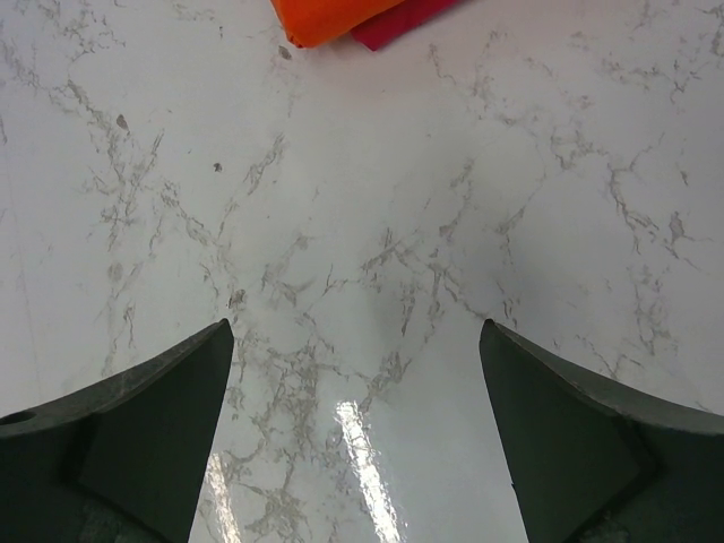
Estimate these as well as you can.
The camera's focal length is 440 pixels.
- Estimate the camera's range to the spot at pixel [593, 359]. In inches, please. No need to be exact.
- About 7 in from the camera.
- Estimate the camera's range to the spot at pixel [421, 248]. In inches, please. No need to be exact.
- About 9 in from the camera.
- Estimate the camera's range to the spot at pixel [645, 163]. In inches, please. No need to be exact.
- About 8 in from the camera.
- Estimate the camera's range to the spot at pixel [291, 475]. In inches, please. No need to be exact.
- About 9 in from the camera.
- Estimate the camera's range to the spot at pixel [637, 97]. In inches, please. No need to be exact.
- About 8 in from the camera.
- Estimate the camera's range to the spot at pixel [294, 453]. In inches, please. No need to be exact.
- About 9 in from the camera.
